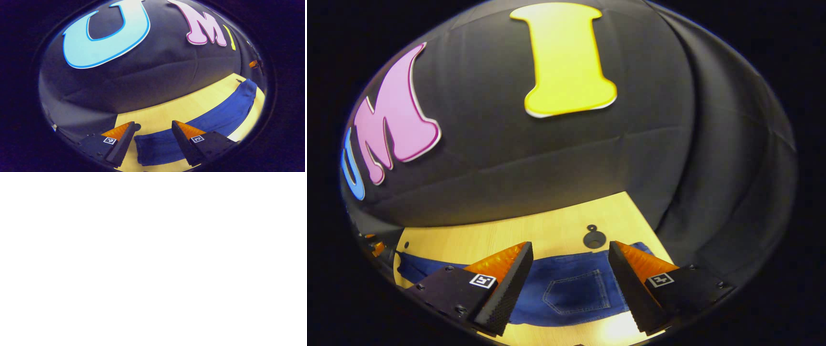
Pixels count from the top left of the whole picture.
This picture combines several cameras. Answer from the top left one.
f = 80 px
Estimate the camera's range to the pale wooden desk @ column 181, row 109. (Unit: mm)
393
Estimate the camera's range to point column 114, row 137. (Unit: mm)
75
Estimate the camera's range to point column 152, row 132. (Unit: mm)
303
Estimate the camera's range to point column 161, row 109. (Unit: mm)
429
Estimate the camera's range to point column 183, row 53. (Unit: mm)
258
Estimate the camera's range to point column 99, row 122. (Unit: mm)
385
